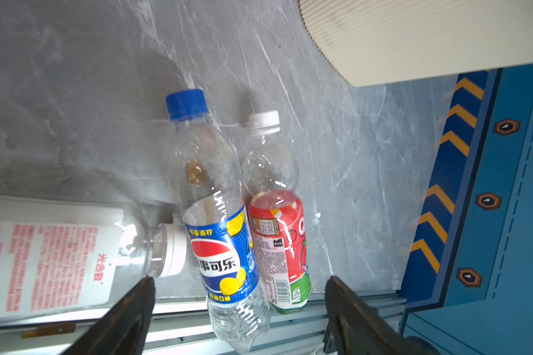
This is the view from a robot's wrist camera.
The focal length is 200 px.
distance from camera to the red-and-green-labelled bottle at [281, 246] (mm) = 206
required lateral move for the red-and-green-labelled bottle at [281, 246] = right
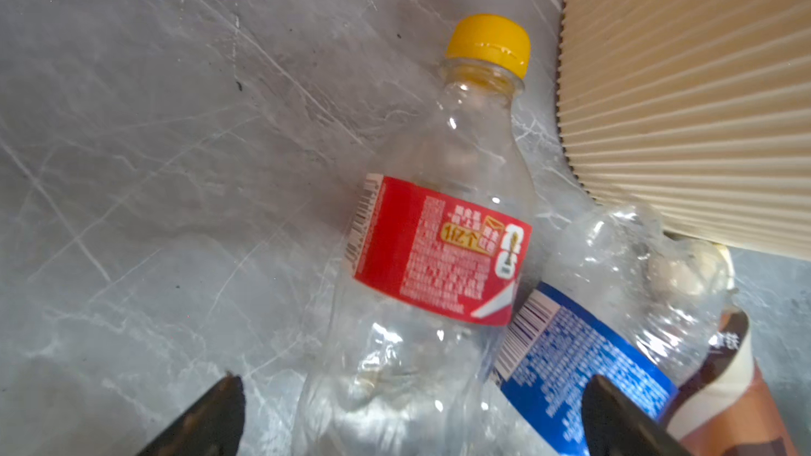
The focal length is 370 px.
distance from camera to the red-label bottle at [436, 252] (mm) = 106
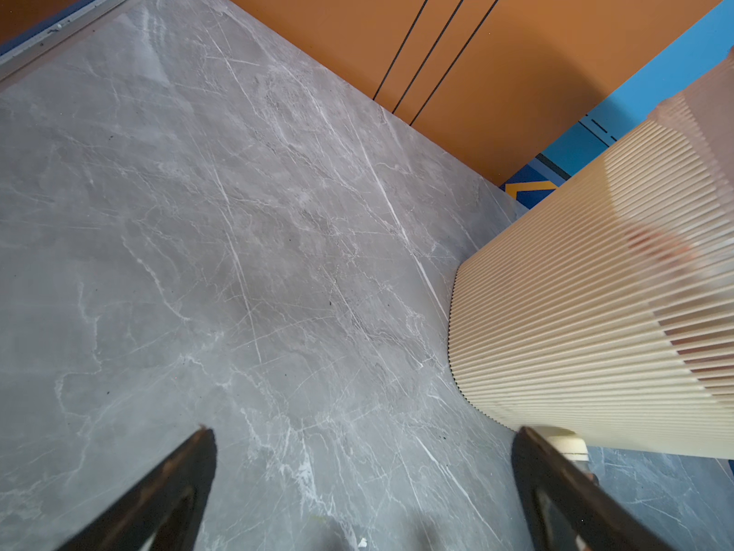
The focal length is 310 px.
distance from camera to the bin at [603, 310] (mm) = 208
